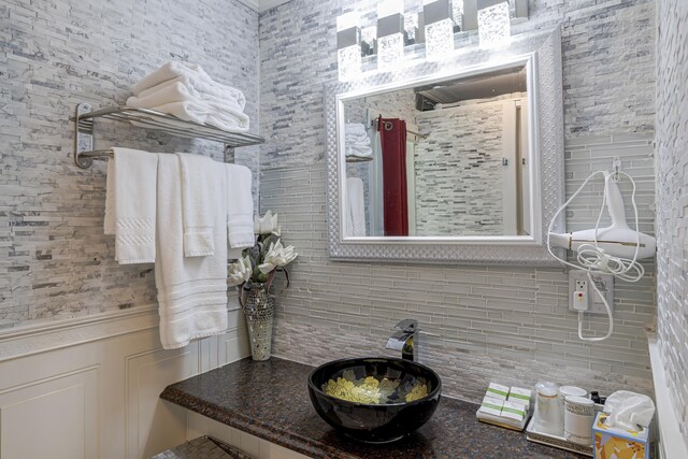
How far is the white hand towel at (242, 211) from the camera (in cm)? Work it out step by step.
Edge pixels: (238, 164), (241, 248)
Real size: about 33.1 cm
Size in pixels = sqrt((241 - 238)^2 + (248 - 164)^2) = 84 px
Focal length: about 410 px
Depth = focal length * real size / size in pixels = 410 * 33.1 / 84 = 161.6 cm
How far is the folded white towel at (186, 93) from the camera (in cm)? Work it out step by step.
Edge pixels: (129, 98), (244, 104)
Real size: about 38.1 cm
Size in pixels = sqrt((244 - 129)^2 + (104 - 98)^2) = 115 px
Depth = focal length * real size / size in pixels = 410 * 38.1 / 115 = 135.8 cm
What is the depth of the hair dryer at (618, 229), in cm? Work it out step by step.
Edge pixels: (549, 237), (655, 238)
Real size: about 27.2 cm
Size in pixels = sqrt((655 - 549)^2 + (238 - 237)^2) = 106 px
Depth = focal length * real size / size in pixels = 410 * 27.2 / 106 = 105.2 cm
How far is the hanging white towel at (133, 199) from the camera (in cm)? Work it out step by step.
Edge pixels: (131, 148), (129, 264)
Real size: about 35.3 cm
Size in pixels = sqrt((131 - 129)^2 + (264 - 148)^2) = 116 px
Depth = focal length * real size / size in pixels = 410 * 35.3 / 116 = 124.8 cm
